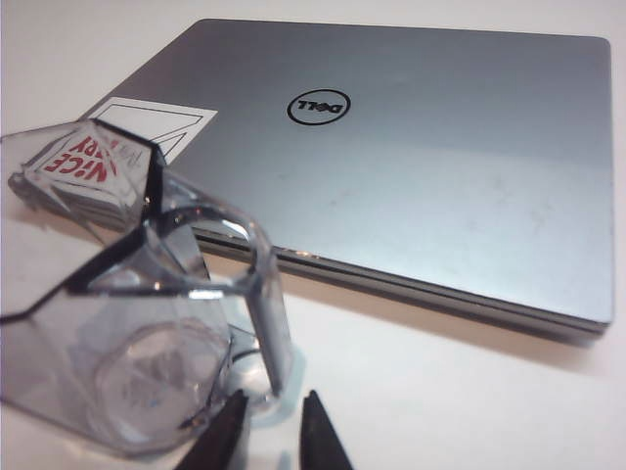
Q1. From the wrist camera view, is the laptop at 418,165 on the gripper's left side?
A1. No.

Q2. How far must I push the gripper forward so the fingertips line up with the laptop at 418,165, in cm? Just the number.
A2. 15.4

